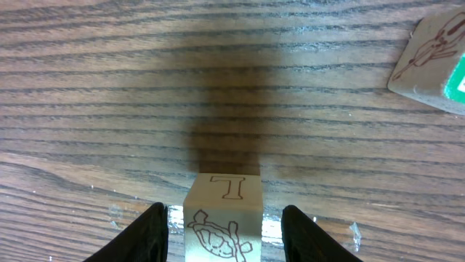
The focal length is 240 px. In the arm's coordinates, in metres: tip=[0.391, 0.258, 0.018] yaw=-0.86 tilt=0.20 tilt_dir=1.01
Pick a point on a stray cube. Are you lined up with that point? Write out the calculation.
Stray cube: pixel (434, 62)
Going straight down, the gripper lands at: (229, 216)
Offset right in the image ≈ 0.066 m
Offset up in the image ≈ 0.060 m
Image right, in the arm's axes = (cos(yaw), sin(yaw)) = (cos(-0.86), sin(-0.86)) = (0.652, -0.758)
Image up, in the arm's axes = (-sin(yaw), cos(yaw)) = (0.758, 0.652)
Move = offset right · image right + offset up · image up = 0.066 · (0.652, -0.758) + 0.060 · (0.758, 0.652) = (0.089, -0.011) m
Goal = tip + move = (0.391, 0.258) + (0.089, -0.011) = (0.480, 0.247) m
Length of the move = √(0.089² + (-0.011)²) = 0.090 m
Lined up (within 0.02 m)? 0.090 ≥ 0.02, so no
